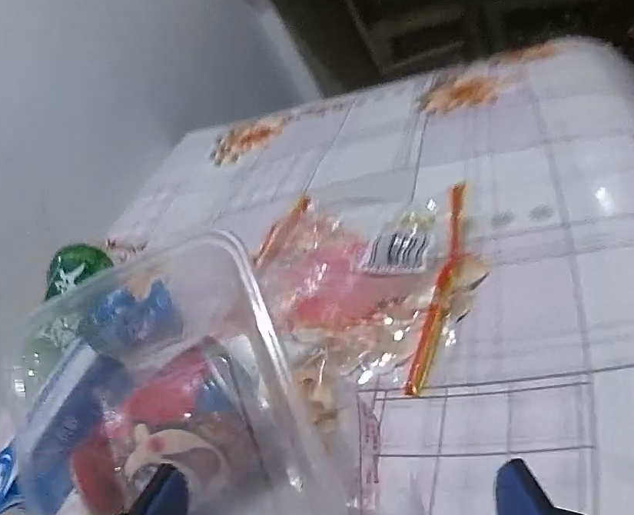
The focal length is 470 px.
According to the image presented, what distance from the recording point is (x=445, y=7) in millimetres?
1143

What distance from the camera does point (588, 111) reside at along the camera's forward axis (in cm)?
30.4

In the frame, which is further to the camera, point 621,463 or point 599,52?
point 599,52

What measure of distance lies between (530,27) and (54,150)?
41.81 inches

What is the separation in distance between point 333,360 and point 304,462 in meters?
0.06

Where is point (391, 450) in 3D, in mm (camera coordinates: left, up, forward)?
(-30, -77, 179)

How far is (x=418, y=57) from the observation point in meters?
1.30

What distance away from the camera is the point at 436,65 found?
1285 mm

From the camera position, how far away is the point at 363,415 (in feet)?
0.65

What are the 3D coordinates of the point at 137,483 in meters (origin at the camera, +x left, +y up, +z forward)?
(0.071, -0.084, 0.158)

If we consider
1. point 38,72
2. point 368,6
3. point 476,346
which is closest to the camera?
point 476,346

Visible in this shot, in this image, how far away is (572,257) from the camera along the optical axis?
0.21 meters

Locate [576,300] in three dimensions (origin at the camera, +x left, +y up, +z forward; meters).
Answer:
(-0.116, -0.015, 0.190)

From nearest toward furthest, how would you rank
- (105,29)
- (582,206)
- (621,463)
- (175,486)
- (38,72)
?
(175,486) → (621,463) → (582,206) → (38,72) → (105,29)

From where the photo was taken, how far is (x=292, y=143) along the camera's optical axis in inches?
19.32

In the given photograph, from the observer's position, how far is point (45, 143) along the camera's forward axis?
50.3 cm

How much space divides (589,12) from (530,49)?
0.72m

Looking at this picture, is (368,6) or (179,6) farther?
(368,6)

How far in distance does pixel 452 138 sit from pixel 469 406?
0.23m

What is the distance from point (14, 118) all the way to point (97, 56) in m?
0.17

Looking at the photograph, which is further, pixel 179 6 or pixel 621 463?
pixel 179 6

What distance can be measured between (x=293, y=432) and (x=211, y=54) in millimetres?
778

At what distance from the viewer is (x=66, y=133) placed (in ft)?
1.75
